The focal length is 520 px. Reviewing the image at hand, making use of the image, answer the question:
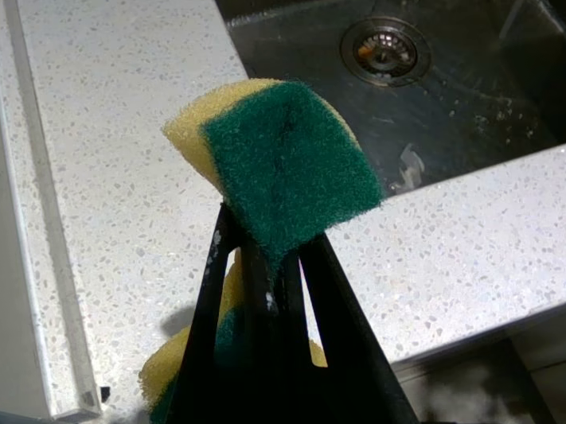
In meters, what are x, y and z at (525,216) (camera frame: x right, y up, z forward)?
(0.128, -0.003, 0.296)

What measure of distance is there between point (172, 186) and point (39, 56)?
126 mm

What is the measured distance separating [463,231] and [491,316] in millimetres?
45

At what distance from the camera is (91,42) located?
1.025 ft

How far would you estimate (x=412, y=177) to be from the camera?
528 millimetres

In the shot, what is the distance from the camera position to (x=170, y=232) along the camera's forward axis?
260 mm

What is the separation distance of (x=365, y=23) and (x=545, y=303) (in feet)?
1.443

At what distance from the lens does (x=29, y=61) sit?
30.5cm

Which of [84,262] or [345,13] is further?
[345,13]

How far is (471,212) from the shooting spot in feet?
0.957

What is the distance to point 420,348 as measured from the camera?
25.0 cm

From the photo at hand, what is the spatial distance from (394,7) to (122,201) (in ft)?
1.616

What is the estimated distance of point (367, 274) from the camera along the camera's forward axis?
0.862 ft

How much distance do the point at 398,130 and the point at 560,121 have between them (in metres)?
0.176

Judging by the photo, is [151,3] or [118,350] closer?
[118,350]

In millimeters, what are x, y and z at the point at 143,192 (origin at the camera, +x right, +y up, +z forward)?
(-74, 10, 269)

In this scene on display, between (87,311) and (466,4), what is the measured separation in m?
0.600

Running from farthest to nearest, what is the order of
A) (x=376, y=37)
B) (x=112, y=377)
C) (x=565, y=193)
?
(x=376, y=37) → (x=565, y=193) → (x=112, y=377)

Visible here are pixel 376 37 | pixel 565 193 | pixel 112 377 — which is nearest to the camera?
pixel 112 377

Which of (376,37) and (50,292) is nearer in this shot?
(50,292)

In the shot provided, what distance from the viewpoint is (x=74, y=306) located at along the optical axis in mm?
238

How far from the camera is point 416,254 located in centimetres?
27.3

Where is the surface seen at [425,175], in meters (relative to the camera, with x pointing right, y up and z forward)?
(0.137, 0.035, 0.533)
